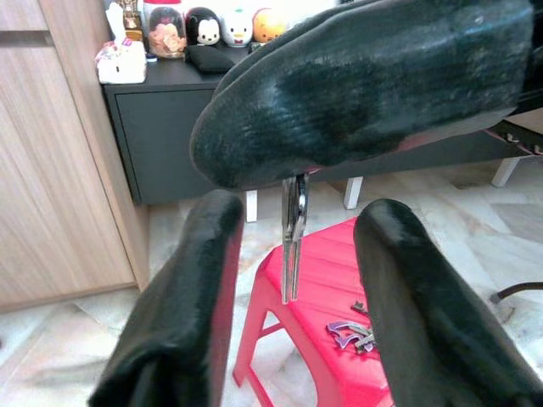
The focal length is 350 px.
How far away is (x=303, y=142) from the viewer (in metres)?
0.066

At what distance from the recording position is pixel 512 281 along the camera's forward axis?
1.105 meters

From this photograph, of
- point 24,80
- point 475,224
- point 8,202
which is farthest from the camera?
point 475,224

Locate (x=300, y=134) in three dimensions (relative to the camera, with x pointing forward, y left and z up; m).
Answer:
(0.065, -0.005, 0.013)

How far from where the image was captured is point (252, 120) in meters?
0.064

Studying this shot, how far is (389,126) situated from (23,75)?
681 millimetres

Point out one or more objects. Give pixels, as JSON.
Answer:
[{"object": "key", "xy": [293, 241]}]

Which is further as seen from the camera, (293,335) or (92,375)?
(92,375)

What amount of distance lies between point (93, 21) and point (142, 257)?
0.609 metres

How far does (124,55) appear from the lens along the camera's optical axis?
755 mm

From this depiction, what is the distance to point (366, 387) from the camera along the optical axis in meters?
0.400

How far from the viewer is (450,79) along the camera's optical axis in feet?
0.194

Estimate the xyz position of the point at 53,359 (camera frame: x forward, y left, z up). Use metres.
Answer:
(0.840, 0.554, -0.385)

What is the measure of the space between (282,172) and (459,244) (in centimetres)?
133.7

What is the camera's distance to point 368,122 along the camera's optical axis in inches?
2.45

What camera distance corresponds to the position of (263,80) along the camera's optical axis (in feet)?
0.207

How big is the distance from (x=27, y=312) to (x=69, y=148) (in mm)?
572

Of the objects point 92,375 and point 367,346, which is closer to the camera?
point 367,346
